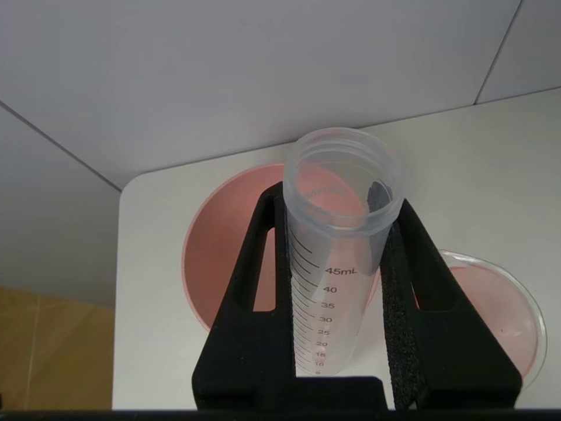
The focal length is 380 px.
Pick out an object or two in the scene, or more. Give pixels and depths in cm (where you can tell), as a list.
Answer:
- pink bowl [220, 264]: 33.0 cm
- clear graduated test tube [338, 246]

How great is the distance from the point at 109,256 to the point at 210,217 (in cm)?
41.5

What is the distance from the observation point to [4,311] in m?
1.295

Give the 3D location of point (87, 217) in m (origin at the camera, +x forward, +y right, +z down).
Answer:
(0.494, -0.246, 0.009)

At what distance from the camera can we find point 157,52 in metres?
0.271

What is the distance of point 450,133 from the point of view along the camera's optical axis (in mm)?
376

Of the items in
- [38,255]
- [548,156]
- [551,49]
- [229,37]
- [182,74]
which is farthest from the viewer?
[38,255]

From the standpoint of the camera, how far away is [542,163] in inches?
13.69

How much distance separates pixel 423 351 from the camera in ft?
0.222

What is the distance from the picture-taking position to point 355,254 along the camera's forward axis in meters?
0.103

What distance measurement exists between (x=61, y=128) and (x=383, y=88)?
0.934ft

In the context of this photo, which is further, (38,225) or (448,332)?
(38,225)

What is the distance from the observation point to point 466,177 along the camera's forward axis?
1.172 ft

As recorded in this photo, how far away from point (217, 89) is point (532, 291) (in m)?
0.317

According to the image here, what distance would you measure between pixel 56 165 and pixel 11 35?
0.157 m

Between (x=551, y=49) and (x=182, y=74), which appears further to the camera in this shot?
(x=551, y=49)

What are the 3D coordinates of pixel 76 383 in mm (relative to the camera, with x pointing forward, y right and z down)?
(1155, -610, 518)

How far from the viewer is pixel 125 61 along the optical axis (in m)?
0.273
